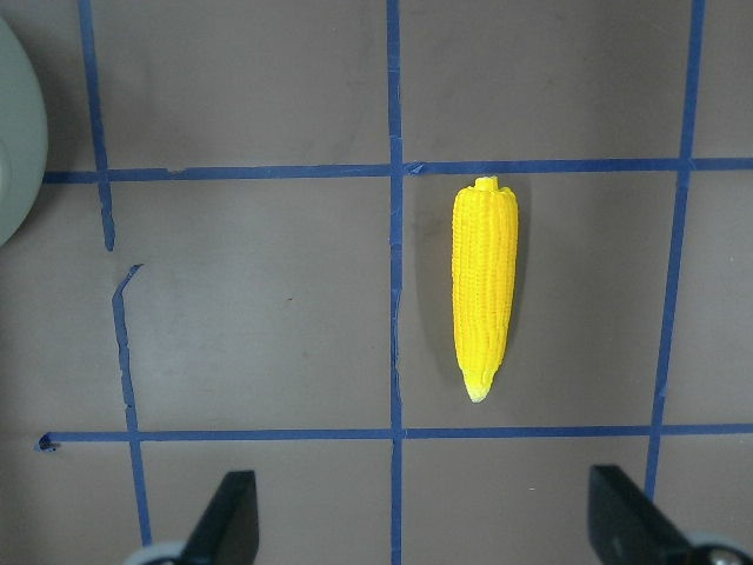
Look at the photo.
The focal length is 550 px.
In the image seen by the wrist camera, must the arm shift upward or downward to aim at the corn at x=486, y=288?
Answer: Up
Lateral offset direction of the corn at x=486, y=288 relative to the TCP: left or right?
Answer: Right
how far forward along the approach axis is the corn at x=486, y=288 relative to the finger tips
I need it in inches.
Answer: About 10.5 in
